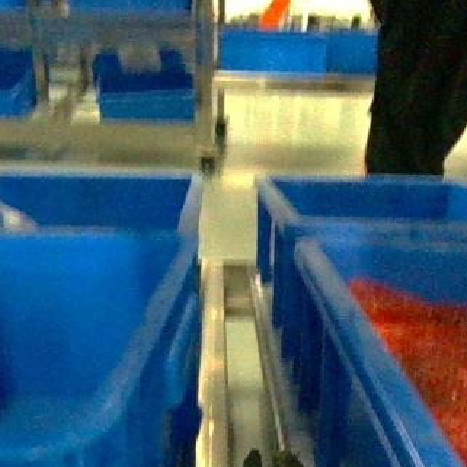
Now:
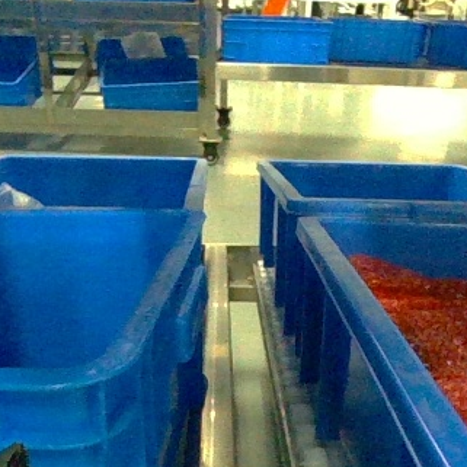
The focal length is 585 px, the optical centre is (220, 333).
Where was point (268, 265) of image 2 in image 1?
[265, 281]
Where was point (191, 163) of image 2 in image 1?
[186, 181]
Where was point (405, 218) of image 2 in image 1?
[406, 242]
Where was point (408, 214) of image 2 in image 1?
[409, 238]
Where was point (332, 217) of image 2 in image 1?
[332, 241]
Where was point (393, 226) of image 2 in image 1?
[395, 250]
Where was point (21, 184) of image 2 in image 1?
[13, 199]
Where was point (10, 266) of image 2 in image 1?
out of view
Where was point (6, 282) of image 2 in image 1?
out of view
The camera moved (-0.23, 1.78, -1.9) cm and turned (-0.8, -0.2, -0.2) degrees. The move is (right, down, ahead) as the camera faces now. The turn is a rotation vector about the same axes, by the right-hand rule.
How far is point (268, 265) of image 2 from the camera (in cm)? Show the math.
Same point in image 1: (265, 281)
Lens distortion: small
With the camera's turn undone = (265, 281) rotated by (0.8, 0.2, 0.2) degrees = (267, 273)
Shift in y = 273 - 265 = 8 px, too small to triangulate
Depth by eye ≈ 92.2 cm
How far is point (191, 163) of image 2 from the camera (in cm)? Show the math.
Same point in image 1: (186, 181)
Lens distortion: small
With the camera's turn undone = (186, 181) rotated by (0.8, 0.2, 0.2) degrees = (188, 172)
Shift in y = 172 - 163 = 9 px, too small to triangulate
Depth by eye ≈ 98.0 cm
